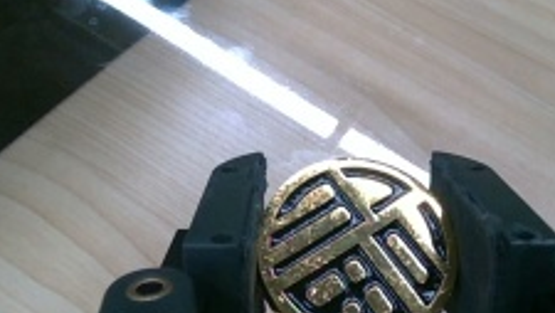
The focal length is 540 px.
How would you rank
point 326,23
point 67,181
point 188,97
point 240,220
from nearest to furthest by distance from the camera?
1. point 240,220
2. point 67,181
3. point 188,97
4. point 326,23

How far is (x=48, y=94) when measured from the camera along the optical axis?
23.0 cm

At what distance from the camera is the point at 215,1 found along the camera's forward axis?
268 mm

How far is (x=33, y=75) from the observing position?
0.219 meters

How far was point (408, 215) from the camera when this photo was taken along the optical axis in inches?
3.49

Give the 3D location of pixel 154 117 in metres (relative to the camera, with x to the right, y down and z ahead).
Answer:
(-0.053, -0.017, 0.233)

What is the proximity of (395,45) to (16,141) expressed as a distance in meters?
0.173

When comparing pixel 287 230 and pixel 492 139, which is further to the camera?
pixel 492 139

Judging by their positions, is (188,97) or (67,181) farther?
(188,97)

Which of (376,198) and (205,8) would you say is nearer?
(376,198)

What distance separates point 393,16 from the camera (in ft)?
0.862

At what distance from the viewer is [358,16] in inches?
10.35

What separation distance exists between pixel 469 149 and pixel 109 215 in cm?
15.0

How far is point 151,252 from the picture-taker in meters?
0.203

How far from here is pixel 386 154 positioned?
0.733ft

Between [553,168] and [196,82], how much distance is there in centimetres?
15.9

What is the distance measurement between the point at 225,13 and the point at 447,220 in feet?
0.657

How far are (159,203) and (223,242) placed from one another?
14.5 centimetres

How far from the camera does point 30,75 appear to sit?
21.7 centimetres

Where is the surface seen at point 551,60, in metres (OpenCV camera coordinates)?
(0.130, -0.046, 0.248)

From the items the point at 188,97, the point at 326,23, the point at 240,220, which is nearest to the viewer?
the point at 240,220

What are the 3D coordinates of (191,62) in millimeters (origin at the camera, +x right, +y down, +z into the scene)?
(-39, -43, 248)

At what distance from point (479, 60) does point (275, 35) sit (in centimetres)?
9.7
